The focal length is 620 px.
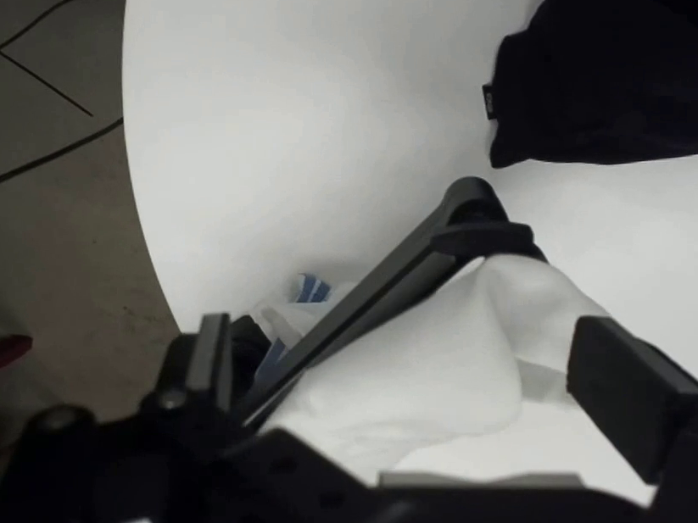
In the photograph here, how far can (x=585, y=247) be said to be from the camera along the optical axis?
1.660 feet

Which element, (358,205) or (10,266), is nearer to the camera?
(358,205)

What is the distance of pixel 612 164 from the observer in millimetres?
482

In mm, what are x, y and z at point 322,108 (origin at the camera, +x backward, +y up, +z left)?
(-488, 120, 21)

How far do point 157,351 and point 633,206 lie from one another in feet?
3.95

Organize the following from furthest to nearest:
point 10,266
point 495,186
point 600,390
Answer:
point 10,266 > point 495,186 > point 600,390

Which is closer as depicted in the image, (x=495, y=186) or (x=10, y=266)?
(x=495, y=186)

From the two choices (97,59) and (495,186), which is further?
(97,59)

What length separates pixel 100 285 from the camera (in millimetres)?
1402

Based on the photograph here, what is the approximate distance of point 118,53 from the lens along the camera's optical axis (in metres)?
1.19

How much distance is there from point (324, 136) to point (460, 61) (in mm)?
115

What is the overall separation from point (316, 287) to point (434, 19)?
0.23 metres

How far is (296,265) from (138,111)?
7.29 inches

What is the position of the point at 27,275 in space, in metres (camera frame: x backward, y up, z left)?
(-1.407, -0.032, 0.765)

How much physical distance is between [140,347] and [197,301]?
0.99 metres

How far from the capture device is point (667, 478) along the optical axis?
96 mm

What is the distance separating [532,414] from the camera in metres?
0.56

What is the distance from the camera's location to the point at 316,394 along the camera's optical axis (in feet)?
0.74

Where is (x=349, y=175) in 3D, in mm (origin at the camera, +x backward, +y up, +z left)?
(-505, 69, 1)

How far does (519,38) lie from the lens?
0.45 metres

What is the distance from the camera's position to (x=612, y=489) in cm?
57.8

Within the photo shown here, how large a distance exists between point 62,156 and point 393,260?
1.21 metres

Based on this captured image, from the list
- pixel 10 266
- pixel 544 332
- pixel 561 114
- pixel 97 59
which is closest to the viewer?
pixel 544 332
